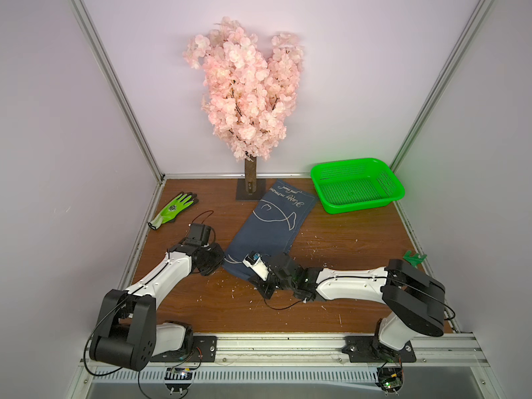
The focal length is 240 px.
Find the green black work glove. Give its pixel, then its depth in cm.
(185, 199), 111.5 cm
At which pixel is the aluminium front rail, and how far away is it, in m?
(320, 350), 0.760 m
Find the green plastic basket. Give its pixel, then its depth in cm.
(354, 185), 119.0 cm
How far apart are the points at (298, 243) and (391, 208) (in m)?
0.486
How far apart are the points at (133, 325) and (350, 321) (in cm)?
68.5
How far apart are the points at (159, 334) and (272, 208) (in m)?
0.681
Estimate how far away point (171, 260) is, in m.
0.584
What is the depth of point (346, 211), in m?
1.074
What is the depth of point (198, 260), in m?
0.655
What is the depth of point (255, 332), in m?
0.783
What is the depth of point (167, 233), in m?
1.041
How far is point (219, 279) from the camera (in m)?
0.894
